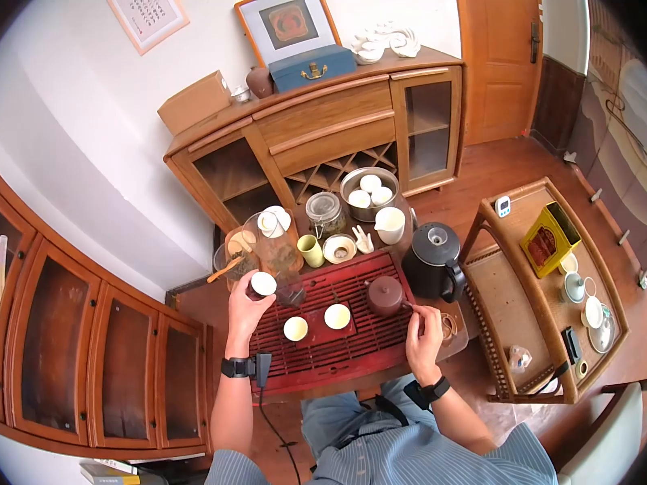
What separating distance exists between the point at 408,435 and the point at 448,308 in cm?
31.0

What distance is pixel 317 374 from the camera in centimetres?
48.7

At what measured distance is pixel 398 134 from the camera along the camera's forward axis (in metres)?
1.058

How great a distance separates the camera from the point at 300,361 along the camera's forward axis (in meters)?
0.505

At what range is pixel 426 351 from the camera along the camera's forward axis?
389mm

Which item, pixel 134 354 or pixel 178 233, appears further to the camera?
pixel 178 233

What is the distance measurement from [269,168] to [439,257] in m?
0.849

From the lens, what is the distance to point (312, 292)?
0.592 metres

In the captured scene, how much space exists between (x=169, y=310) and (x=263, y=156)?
87.5 cm

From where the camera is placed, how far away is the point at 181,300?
1466 millimetres

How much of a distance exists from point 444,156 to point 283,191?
126.6 centimetres

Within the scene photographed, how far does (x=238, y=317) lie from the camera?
0.406 metres

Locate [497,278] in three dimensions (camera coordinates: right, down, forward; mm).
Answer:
(833, 162, 968)

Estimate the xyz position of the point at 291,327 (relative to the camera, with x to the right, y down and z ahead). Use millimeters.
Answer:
(-67, 181, 507)

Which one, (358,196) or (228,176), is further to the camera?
(228,176)

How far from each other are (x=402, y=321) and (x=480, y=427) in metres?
0.294

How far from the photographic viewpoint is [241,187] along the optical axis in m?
1.189

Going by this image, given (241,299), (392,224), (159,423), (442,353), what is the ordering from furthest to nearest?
(159,423) > (392,224) > (442,353) > (241,299)

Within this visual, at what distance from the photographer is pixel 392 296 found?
47.5 cm

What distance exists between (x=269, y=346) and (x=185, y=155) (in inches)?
32.83

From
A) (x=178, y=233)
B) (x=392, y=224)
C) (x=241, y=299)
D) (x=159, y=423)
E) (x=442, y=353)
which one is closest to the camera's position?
(x=241, y=299)

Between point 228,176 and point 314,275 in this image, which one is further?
point 228,176

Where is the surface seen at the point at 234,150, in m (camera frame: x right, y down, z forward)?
(-0.476, -0.501, 1.218)
